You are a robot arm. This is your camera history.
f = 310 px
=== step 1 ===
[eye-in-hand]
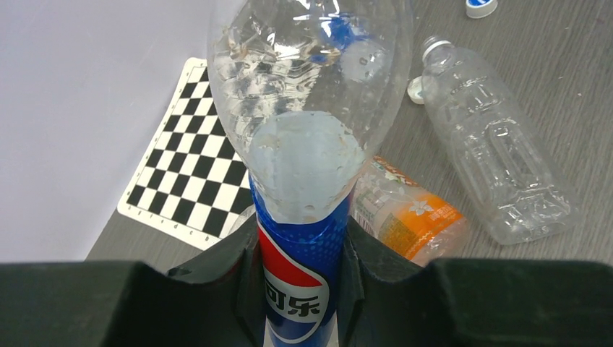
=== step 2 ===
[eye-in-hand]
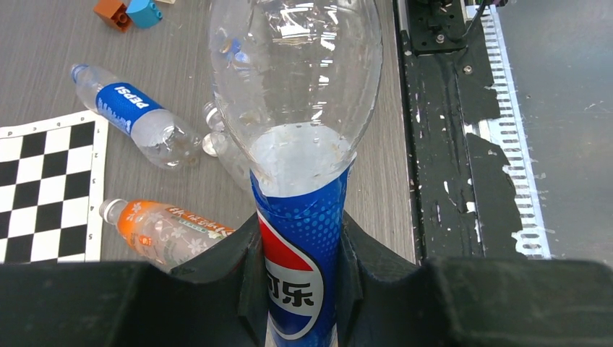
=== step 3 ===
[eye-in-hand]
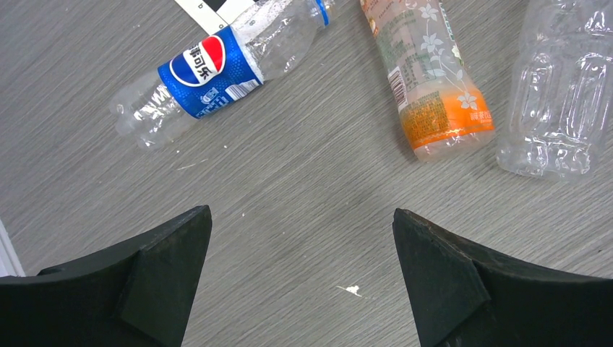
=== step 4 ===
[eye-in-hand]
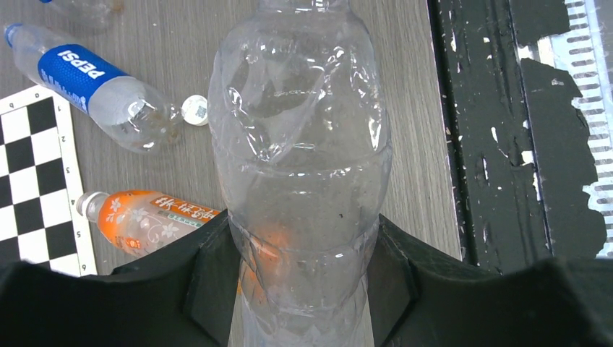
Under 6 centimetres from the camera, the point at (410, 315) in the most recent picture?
No.

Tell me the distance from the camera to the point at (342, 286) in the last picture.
Roughly 9.3 centimetres.

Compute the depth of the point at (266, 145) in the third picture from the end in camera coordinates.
Roughly 8.9 centimetres.

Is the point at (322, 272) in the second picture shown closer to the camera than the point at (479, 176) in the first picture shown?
Yes.

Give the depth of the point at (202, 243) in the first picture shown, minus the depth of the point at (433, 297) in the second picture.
38.9 centimetres.

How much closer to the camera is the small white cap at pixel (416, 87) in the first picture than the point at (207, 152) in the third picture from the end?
5.7 centimetres.

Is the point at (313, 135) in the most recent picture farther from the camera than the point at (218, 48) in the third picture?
No.

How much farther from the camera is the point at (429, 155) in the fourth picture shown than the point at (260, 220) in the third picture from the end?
18.8 centimetres.

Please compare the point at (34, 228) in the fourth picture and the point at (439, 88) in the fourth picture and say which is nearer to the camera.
The point at (439, 88) in the fourth picture.

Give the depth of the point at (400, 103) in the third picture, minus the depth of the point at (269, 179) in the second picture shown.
15.6 centimetres.

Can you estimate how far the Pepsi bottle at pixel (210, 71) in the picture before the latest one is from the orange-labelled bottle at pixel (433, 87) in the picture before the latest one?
Roughly 18.4 centimetres.

